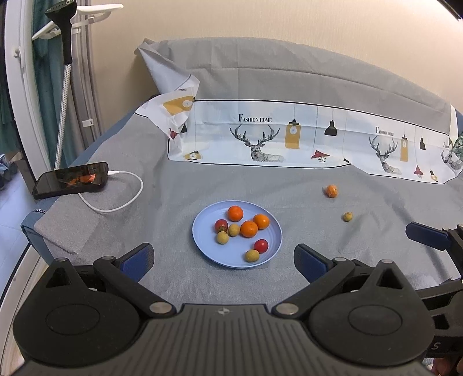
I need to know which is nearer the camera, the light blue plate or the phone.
phone
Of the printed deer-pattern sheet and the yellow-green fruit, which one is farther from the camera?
printed deer-pattern sheet
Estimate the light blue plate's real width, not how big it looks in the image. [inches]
7.7
